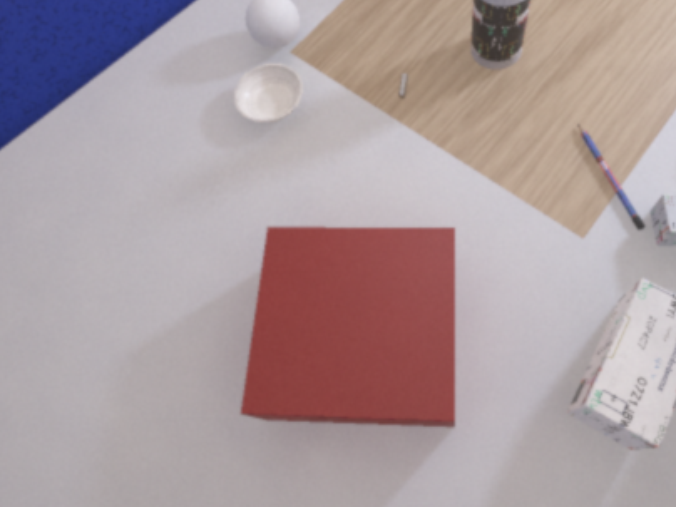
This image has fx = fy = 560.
| point x=235, y=352 observed depth (m) | 0.596 |
| lens-to-ball seen at x=271, y=20 distance (m) | 0.668 |
| the box seen at x=355, y=327 z distance from camera (m) | 0.502 |
| point x=409, y=332 distance to camera (m) | 0.492 |
| point x=9, y=34 camera distance (m) | 0.849 |
| nearest to cam (point x=629, y=345|point x=271, y=310) | point x=629, y=345 |
| point x=449, y=233 camera distance (m) | 0.516 |
| point x=313, y=258 depth from viewpoint (m) | 0.532 |
